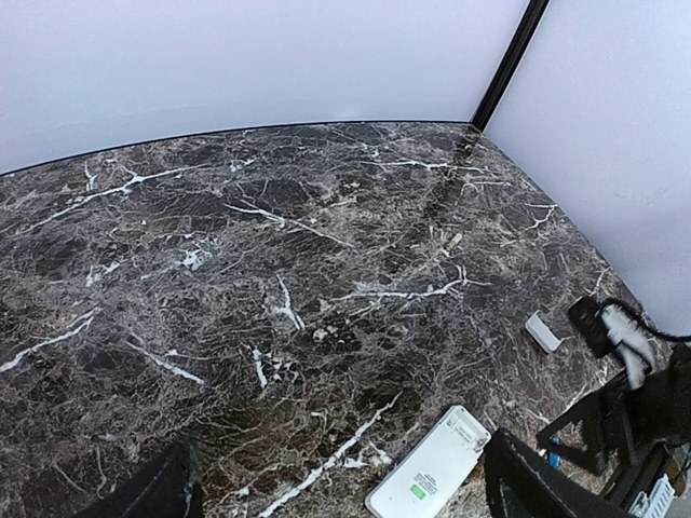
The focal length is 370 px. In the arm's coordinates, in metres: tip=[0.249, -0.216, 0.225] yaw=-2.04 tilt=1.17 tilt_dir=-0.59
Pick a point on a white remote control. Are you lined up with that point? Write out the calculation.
White remote control: at (423, 482)
Going straight down, the gripper lands at: (270, 504)
Error right in the image ≈ 0.126 m
Error up in the image ≈ 0.018 m
Image right, in the arm's axes = (cos(yaw), sin(yaw)) = (cos(-2.04), sin(-2.04)) = (-0.452, -0.892)
Image up, in the arm's axes = (-sin(yaw), cos(yaw)) = (0.892, -0.452)
Move = error right × image right + error up × image up = 0.126 × (-0.452, -0.892) + 0.018 × (0.892, -0.452) = (-0.041, -0.121) m
New position = tip + move = (0.249, -0.216) + (-0.041, -0.121) = (0.208, -0.337) m
Length of the move = √((-0.041)² + (-0.121)²) = 0.128 m
Lined up (within 0.02 m)? 0.128 ≥ 0.02, so no
